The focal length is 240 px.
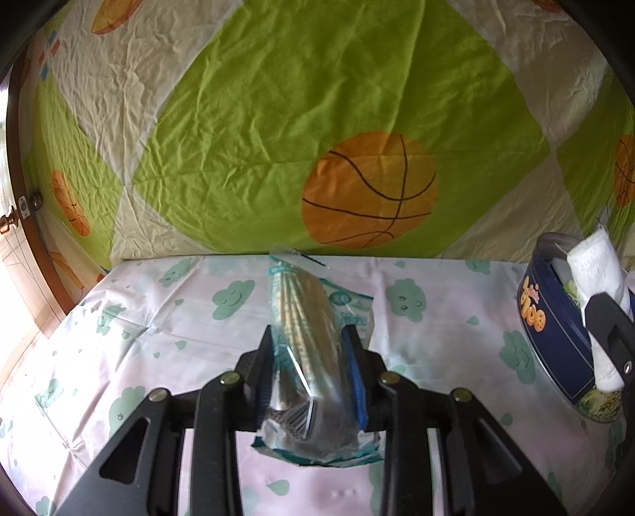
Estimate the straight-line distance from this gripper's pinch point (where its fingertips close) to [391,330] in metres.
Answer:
0.104

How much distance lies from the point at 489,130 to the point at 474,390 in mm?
245

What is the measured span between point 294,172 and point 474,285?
0.236m

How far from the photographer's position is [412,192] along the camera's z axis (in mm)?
231

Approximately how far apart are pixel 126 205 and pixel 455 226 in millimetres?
455

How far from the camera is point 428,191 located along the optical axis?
228 millimetres

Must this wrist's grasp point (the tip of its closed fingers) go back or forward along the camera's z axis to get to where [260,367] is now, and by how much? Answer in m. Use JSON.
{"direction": "back", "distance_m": 0.045}

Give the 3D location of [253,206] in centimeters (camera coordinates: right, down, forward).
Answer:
(-6.3, -7.1, 25.6)

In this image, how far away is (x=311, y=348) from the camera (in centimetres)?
10.0

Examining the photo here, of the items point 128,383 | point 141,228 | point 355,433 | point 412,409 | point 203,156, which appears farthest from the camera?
point 141,228

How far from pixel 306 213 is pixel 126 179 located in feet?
0.847

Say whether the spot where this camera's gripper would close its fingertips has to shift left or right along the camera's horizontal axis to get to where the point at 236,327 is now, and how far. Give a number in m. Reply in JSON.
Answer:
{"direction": "left", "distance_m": 0.071}

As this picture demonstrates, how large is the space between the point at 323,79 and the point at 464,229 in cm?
24.2

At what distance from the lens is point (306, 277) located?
0.452 ft

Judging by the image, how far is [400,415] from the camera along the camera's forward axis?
0.060m

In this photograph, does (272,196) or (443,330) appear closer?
(443,330)

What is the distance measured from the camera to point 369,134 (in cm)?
19.4

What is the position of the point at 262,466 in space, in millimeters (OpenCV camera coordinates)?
(-30, 122, 113)

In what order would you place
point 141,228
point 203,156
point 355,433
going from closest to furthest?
point 355,433 → point 203,156 → point 141,228

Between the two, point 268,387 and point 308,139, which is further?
point 308,139

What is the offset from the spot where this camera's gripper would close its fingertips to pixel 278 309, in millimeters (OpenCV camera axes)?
(-15, -16, -12)

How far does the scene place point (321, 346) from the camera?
4.08 inches

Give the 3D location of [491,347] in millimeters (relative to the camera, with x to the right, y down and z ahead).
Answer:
(164, 69, 166)

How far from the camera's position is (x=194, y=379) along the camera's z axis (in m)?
0.172

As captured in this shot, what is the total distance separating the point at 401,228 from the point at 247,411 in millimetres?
254

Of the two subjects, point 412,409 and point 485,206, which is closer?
point 412,409

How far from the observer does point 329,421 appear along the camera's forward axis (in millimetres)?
78
